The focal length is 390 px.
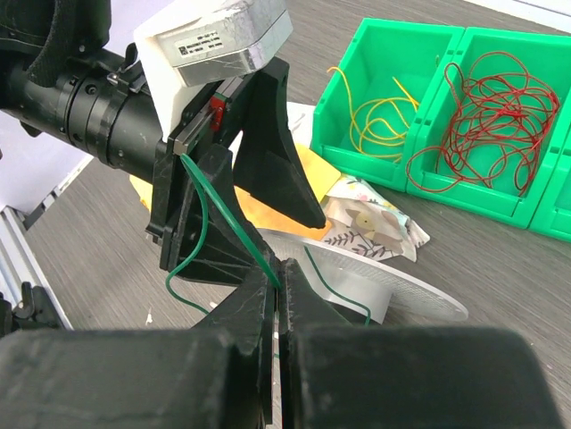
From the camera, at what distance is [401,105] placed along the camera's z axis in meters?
0.49

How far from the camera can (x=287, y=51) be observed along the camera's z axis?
604mm

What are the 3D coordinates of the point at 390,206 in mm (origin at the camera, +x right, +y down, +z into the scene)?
(111, -9, 408)

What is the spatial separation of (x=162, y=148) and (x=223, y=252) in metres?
0.07

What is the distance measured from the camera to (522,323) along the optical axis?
1.180 ft

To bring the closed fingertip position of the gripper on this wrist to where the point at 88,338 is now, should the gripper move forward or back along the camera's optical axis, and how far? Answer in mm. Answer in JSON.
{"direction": "back", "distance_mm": 115}

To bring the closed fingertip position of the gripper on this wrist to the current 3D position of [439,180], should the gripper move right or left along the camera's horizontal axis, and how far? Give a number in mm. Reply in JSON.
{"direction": "right", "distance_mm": 159}

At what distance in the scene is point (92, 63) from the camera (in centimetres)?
19.4

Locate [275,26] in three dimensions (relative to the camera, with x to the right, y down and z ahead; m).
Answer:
(-0.004, -0.075, 0.155)

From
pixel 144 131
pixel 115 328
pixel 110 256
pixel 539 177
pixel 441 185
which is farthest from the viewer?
pixel 110 256

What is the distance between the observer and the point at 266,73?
0.22 meters

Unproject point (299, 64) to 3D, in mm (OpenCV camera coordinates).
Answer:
(21, -226, 585)

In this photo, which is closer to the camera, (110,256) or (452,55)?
(452,55)

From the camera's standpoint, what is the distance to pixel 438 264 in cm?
40.7

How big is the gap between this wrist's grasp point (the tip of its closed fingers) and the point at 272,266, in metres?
0.02

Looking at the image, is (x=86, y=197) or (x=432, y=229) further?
(x=86, y=197)

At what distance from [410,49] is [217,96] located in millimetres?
359

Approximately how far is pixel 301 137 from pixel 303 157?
0.093 feet

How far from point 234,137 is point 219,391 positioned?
201mm

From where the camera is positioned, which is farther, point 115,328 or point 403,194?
point 115,328

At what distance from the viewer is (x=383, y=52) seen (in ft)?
1.59

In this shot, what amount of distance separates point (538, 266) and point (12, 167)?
31.96 inches

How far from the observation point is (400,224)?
38.7 cm

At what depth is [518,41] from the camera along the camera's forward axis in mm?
385

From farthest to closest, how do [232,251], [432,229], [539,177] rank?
[432,229] → [539,177] → [232,251]

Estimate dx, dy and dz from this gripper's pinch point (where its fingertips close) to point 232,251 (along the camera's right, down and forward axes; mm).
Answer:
(-28, 2, 75)
